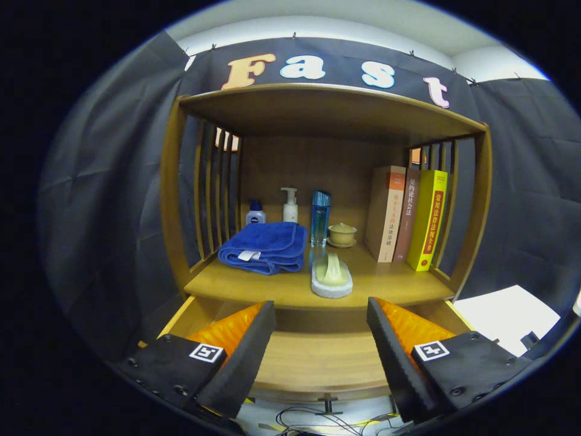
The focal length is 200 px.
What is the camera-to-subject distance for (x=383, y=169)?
476mm

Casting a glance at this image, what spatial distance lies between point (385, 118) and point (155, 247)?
43.58 inches

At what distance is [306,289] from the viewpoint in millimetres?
352

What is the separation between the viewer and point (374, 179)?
1.806 ft

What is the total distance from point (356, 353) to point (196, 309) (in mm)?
335

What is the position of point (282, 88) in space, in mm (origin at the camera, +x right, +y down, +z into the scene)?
(-21, -228, 241)

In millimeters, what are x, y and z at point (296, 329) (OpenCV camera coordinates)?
(5, 281, 375)

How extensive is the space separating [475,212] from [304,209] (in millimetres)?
482

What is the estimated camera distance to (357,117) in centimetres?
34.9

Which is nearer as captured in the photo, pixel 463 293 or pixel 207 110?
pixel 207 110

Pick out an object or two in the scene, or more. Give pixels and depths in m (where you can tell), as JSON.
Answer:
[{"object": "small blue bottle", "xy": [255, 213], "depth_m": 0.598}, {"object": "tall blue bottle", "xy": [320, 218], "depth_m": 0.572}, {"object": "white sheet", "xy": [508, 315]}, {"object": "lidded cup", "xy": [342, 234], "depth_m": 0.540}, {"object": "folded blue towel", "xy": [262, 246], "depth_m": 0.431}, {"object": "wooden drawer", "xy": [320, 363], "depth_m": 0.272}]

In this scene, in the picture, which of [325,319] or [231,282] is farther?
[325,319]

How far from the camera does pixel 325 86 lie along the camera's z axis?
23.3 centimetres

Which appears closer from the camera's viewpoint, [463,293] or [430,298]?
[430,298]

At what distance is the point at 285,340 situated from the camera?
0.341m

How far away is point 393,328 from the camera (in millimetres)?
84

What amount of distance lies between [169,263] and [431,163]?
25.58 inches

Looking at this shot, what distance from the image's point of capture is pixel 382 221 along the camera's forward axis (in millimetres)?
466
